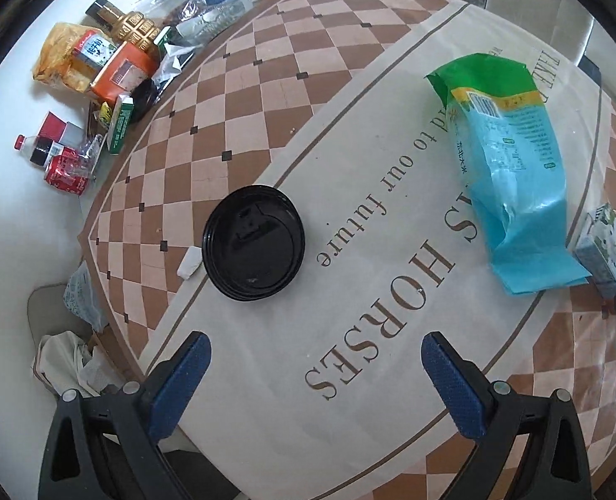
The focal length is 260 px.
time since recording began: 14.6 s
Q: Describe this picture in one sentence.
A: A two-fingered gripper with blue pads hovers over a brown-and-cream checkered surface with printed lettering, where a black lid and a blue-and-green packet lie, with assorted packages and bottles off to the upper left.
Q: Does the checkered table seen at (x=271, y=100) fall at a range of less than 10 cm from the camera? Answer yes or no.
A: No.
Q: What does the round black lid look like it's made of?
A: It looks like it's made of plastic.
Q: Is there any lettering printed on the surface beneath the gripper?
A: Yes, there is.
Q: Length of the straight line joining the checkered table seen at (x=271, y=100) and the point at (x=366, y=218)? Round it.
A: 17 cm.
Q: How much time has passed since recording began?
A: 14.6 s
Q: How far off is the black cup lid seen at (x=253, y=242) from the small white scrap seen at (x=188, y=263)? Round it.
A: 8 cm.
